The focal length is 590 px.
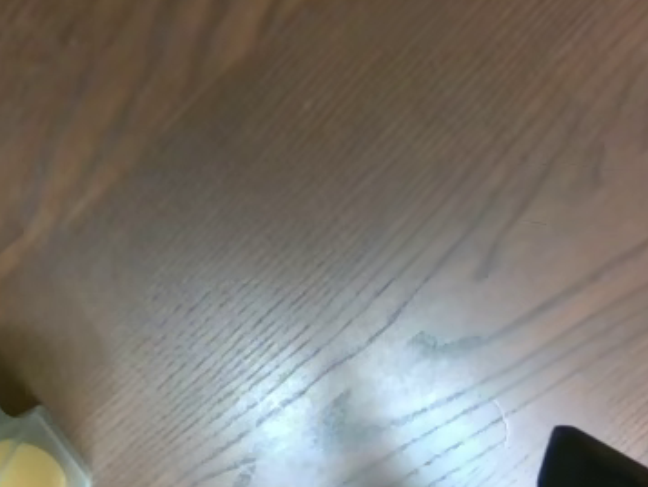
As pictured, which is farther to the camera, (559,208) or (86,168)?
(559,208)

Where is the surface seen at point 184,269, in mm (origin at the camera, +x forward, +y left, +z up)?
(310, 76, -14)

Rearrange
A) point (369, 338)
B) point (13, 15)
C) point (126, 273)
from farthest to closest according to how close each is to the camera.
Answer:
point (369, 338) > point (126, 273) > point (13, 15)

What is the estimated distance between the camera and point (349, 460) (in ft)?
1.19

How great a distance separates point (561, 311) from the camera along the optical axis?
1.147ft

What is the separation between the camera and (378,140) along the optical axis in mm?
305

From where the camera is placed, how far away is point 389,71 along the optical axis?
0.30 meters

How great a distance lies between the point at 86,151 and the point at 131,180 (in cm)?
2.7

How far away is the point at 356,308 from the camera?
0.33 m

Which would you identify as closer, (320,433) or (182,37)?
(182,37)

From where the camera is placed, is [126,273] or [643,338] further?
[643,338]

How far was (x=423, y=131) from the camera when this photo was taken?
12.11 inches

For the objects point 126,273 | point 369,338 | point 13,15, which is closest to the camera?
point 13,15

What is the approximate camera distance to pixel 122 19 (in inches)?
10.63

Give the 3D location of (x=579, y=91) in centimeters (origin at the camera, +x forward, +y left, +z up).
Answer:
(31.3, -12.7, 7.6)

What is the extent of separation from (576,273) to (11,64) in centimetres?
31.5

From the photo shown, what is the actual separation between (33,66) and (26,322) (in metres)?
0.14

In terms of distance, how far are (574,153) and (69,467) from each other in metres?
0.33

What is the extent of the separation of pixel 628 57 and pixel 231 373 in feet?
0.86

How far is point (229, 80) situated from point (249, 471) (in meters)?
0.23

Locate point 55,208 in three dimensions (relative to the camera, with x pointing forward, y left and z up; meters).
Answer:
(0.291, 0.139, 0.018)

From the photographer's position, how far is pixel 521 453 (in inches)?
14.82

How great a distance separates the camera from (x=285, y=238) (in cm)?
31.3
